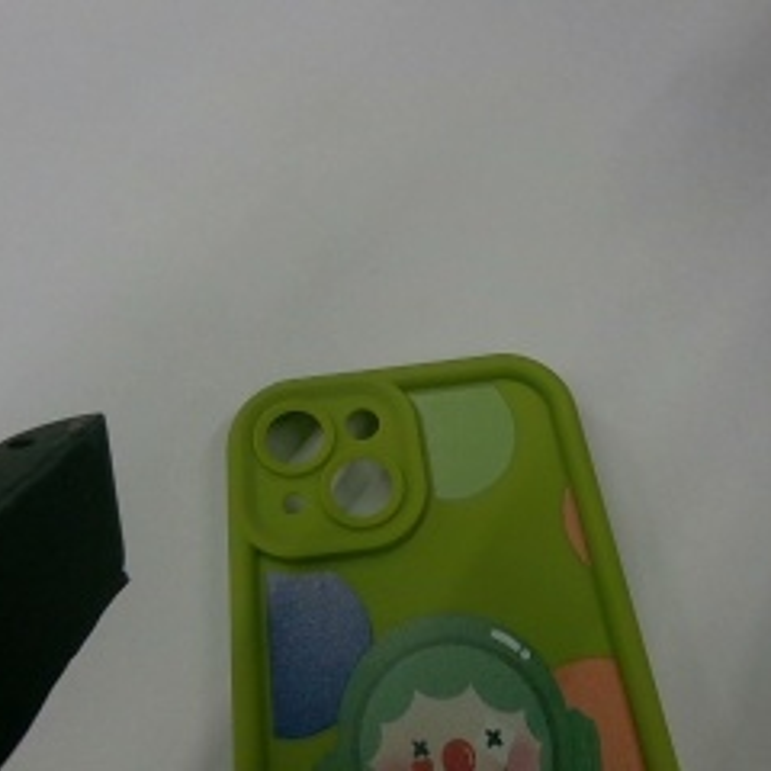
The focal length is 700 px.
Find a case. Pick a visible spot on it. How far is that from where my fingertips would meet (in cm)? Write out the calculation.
Where the fingertips would meet: pixel (459, 432), depth ~ 11.4 cm
Case: pixel (428, 563), depth ~ 13.8 cm
Forward = object depth - fingertip depth = 13.8 - 11.4 = 2.4 cm
Right of the fingertips ~ -0.4 cm
Down from the fingertips ~ 2.8 cm
Straight-line distance = sqrt(forward**2 + right**2 + down**2) = sqrt(2.4**2 + (-0.4)**2 + 2.8**2) = 3.7 cm
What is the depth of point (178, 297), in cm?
18.7
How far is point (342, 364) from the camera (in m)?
0.18
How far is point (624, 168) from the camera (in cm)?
20.9
